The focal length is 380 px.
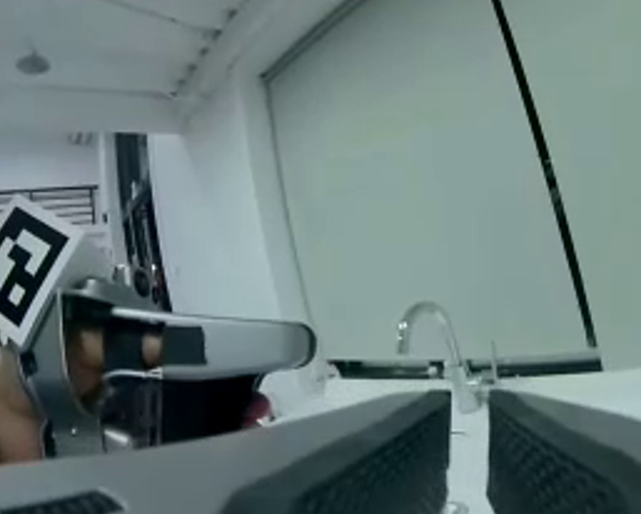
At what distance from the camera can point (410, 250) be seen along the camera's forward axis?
1.866 metres

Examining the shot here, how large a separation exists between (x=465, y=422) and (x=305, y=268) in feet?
6.302

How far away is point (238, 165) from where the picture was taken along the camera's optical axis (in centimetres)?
276.1

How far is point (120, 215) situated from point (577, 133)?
5904 millimetres

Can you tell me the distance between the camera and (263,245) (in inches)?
103.47

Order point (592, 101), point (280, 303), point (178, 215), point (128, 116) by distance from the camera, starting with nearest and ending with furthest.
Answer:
point (592, 101), point (280, 303), point (128, 116), point (178, 215)

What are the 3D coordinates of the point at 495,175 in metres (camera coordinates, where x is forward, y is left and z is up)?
(1.422, -0.714, 0.337)

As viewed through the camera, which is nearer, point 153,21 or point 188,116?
point 153,21

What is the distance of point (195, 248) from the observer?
361.4 centimetres

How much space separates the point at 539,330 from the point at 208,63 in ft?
9.557

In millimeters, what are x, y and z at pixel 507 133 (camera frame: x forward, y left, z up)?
(1341, -741, 507)

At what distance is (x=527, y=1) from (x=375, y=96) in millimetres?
924

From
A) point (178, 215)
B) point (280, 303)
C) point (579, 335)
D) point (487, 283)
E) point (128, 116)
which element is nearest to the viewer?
point (579, 335)

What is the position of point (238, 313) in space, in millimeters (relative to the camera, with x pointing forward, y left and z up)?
(3128, 653, -440)

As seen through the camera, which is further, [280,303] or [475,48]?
[280,303]

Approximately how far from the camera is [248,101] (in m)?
2.659

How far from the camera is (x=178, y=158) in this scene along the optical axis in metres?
3.725

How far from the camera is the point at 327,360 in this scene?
2.610 meters

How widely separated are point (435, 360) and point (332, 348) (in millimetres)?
829

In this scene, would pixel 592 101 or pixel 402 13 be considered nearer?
pixel 592 101

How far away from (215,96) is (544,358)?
293.9 centimetres

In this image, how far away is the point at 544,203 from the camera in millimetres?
1267

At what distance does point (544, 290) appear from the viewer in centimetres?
133.4
